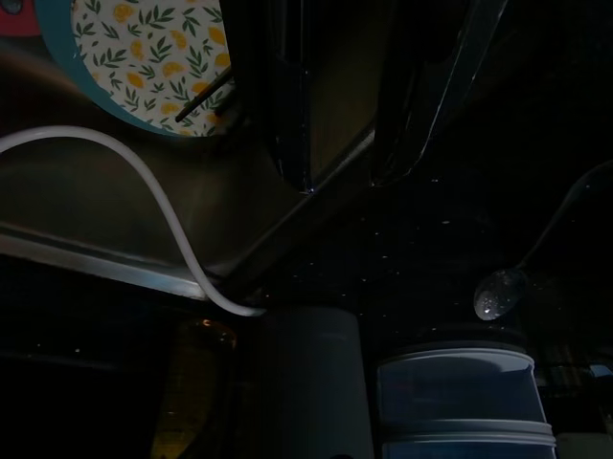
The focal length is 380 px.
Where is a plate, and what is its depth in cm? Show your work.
Pixel: (145, 57)
Edge pixels: (65, 68), (224, 68)
Size in the image = 224 - 65 = 159 px
True size: about 15.9 cm
Depth = focal length * true size / size in the image = 380 * 15.9 / 159 = 38.0 cm
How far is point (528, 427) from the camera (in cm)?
43.1
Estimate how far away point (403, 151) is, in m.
0.090
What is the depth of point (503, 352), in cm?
48.1
